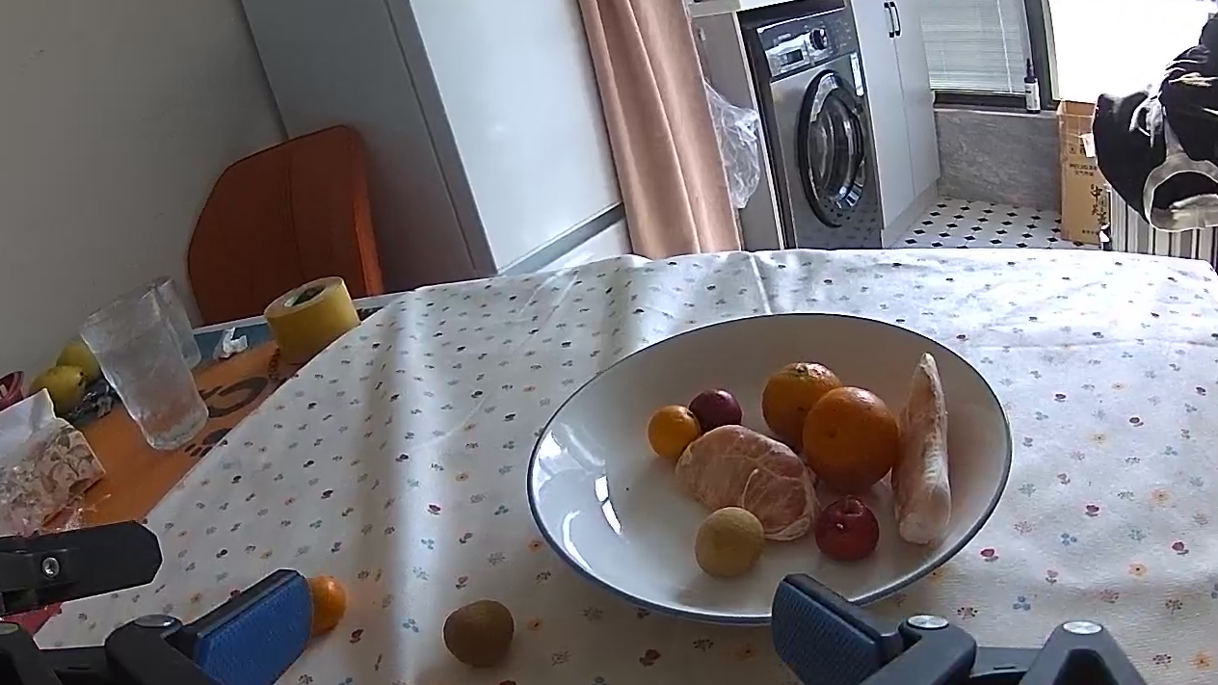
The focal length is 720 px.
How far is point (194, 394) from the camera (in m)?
0.556
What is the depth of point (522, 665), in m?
0.268
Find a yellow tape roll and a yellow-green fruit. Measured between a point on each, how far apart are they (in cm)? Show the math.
Yellow tape roll: pixel (305, 319), depth ≈ 60.6 cm
Yellow-green fruit: pixel (728, 544), depth ≈ 26.4 cm
Offset across the image ≈ 30.5 cm
Depth offset = 60.6 − 26.4 = 34.2 cm
Straight-line distance = √(offset across the image² + depth offset²) = √(30.5² + 34.2²) = 45.8 cm
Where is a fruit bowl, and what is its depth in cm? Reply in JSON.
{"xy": [611, 506], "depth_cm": 32.2}
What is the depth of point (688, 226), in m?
1.323
